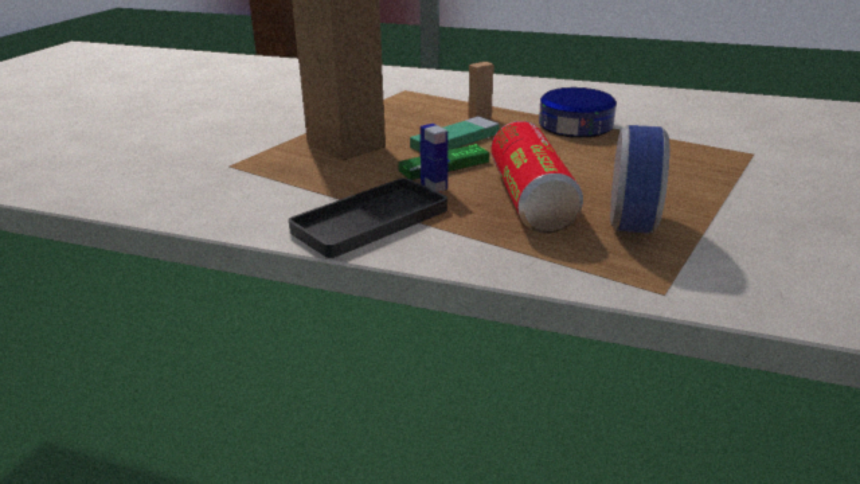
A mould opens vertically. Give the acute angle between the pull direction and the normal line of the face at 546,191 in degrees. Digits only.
90
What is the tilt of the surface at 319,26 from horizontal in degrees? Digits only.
90
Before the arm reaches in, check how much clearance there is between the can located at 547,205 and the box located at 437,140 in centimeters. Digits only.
4.5
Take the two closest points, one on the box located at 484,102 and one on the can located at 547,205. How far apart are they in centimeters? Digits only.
14.9
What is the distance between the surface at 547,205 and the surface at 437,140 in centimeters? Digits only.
12.4
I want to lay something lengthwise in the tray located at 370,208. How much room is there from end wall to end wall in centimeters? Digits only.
12.2
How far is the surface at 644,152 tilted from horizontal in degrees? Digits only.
39
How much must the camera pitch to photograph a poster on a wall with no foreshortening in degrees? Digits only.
29
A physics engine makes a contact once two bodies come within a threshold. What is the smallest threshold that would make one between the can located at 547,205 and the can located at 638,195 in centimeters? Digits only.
2.4
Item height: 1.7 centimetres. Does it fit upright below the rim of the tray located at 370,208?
No
